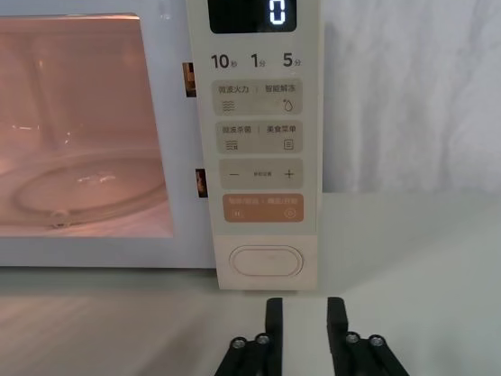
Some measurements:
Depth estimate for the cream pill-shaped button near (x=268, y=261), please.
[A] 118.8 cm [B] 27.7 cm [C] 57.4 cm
[B] 27.7 cm
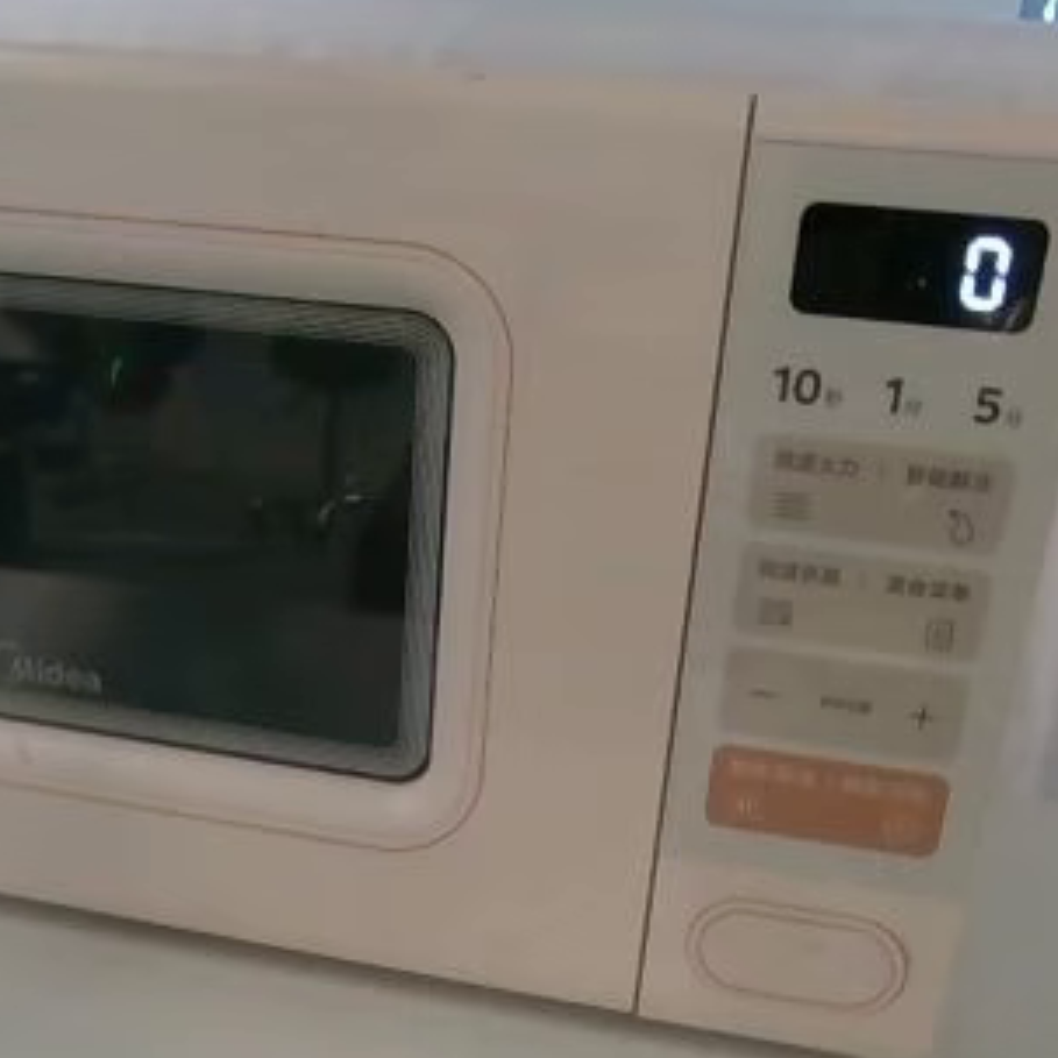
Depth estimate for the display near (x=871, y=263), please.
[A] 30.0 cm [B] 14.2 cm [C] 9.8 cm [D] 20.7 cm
[A] 30.0 cm
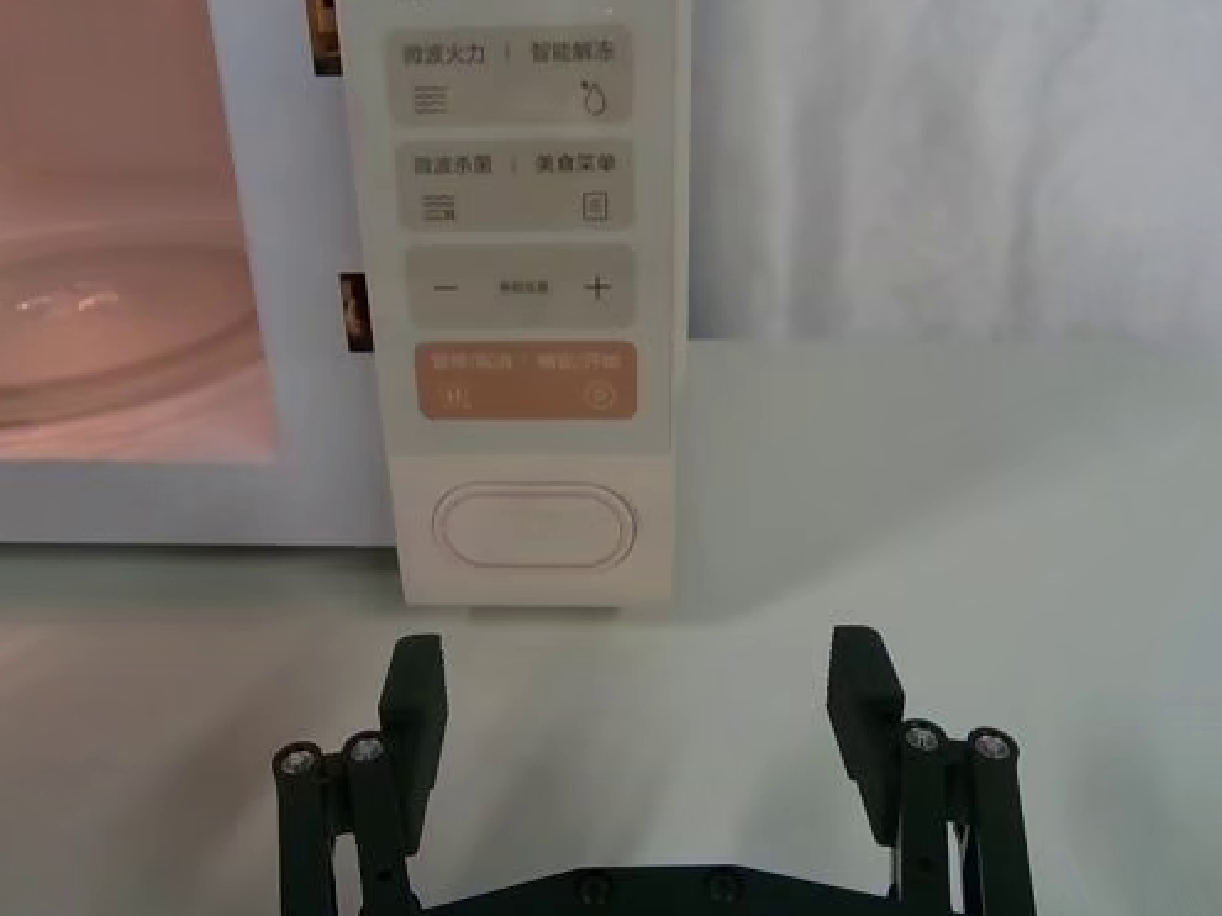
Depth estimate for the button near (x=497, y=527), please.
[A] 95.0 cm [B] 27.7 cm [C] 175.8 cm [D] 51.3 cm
[B] 27.7 cm
